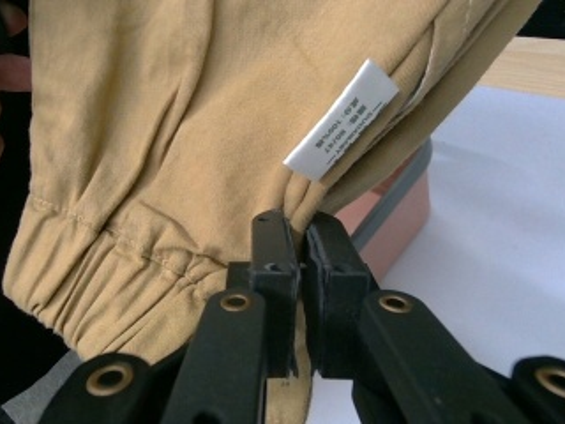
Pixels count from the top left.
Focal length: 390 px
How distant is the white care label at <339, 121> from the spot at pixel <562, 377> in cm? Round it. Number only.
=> 6
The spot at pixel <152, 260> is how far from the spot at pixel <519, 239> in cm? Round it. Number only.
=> 27
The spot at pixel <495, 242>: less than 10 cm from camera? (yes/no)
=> no
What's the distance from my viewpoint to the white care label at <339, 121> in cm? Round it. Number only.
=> 8
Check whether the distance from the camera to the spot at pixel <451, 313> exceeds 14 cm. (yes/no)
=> yes
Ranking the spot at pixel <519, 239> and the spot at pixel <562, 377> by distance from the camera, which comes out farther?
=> spot at pixel <519, 239>
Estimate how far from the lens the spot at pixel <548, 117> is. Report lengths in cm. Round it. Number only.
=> 34
